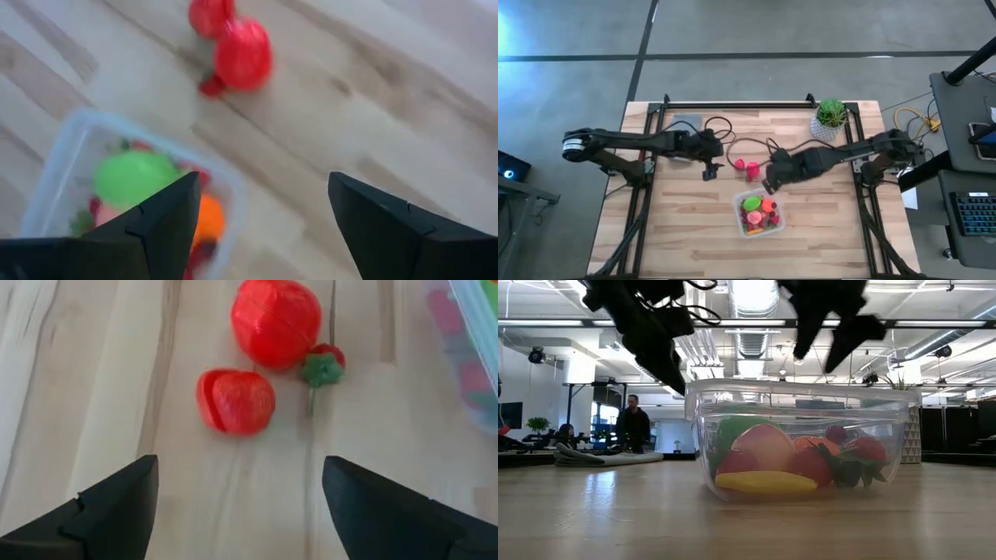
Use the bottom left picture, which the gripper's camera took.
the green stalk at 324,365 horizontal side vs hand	Right
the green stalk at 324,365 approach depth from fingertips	13 centimetres
